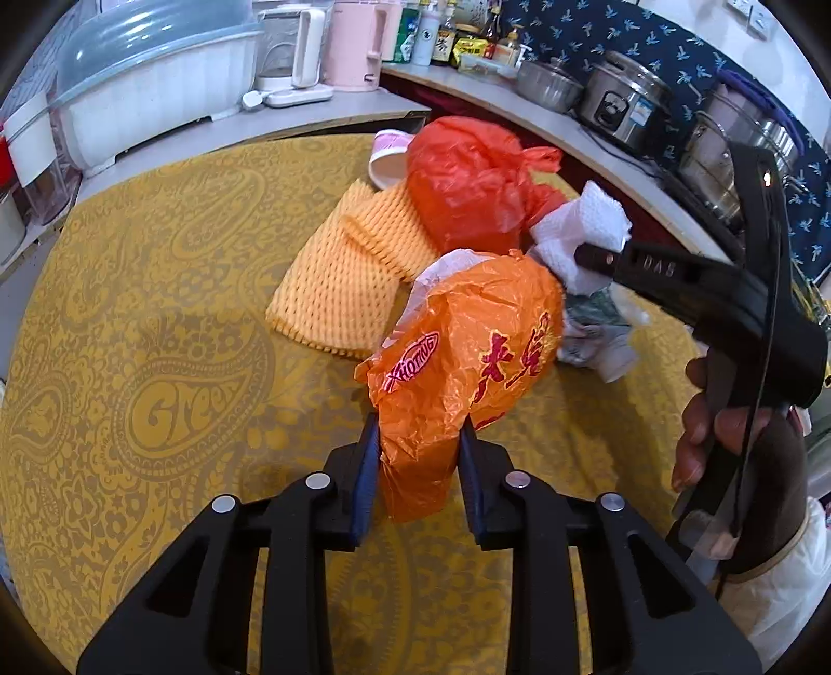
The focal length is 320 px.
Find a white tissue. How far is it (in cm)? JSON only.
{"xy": [595, 219], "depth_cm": 18.8}
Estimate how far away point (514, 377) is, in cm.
12.0
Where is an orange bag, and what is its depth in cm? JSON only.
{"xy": [483, 334], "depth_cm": 10.7}
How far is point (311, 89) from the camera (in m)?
0.47
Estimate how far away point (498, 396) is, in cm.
11.8
